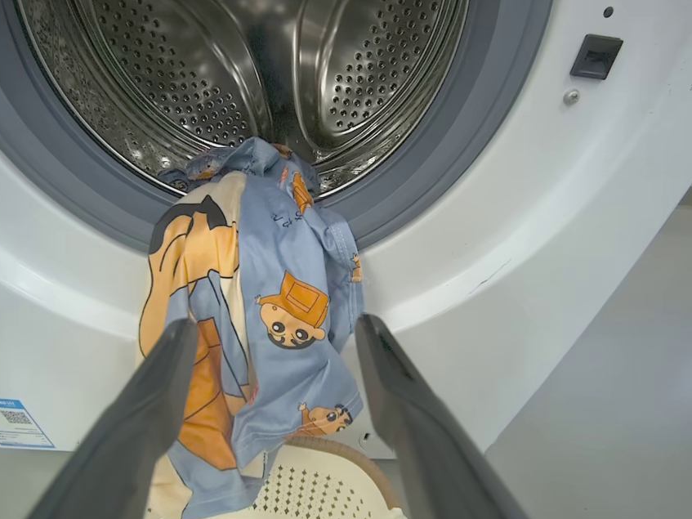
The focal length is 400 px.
Quick sanity check: the spot at pixel column 510, row 309 more than 63 centimetres out from the camera? (Y/N) N
Between the spot at pixel column 391, row 25 and the spot at pixel column 270, row 189, what's closest to the camera? the spot at pixel column 270, row 189
Of the spot at pixel column 348, row 145 and the spot at pixel column 131, row 182, which lies nearer to the camera? the spot at pixel column 131, row 182
